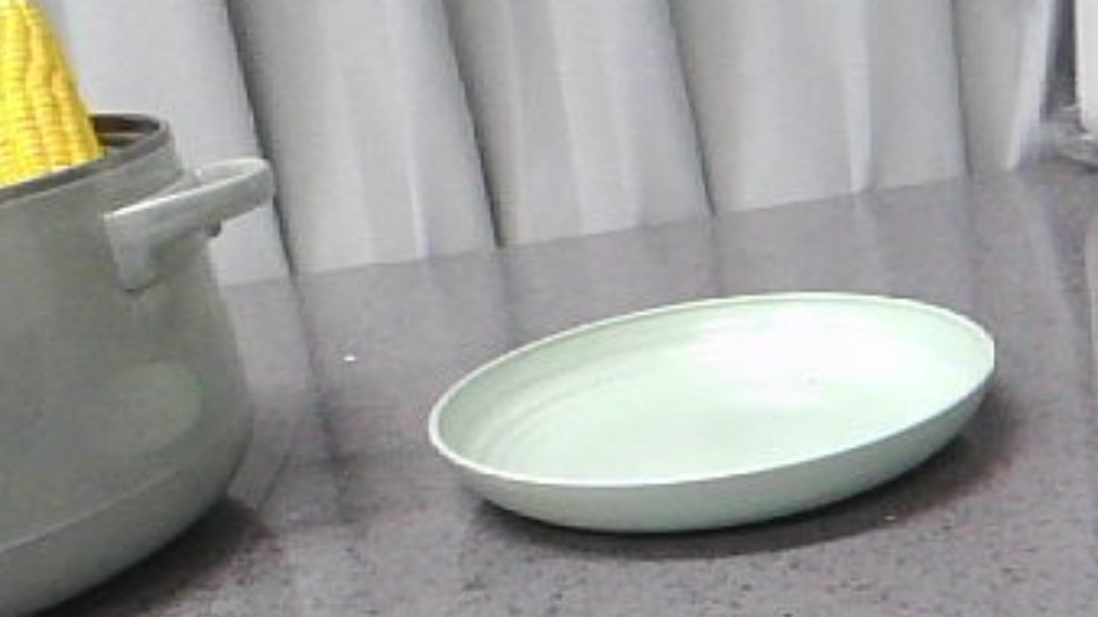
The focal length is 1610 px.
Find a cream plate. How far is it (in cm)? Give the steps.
Location: (716, 414)
Edge pixels: (438, 452), (988, 374)
Apparent size = sqrt((988 - 438)^2 + (452 - 374)^2) = 556 px
True size: about 19.0 cm
Distance = focal length * true size / apparent size = 1610 * 19.0 / 556 = 55.0 cm
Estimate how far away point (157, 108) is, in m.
0.93
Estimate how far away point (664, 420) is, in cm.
59.9
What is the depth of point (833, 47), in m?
0.95
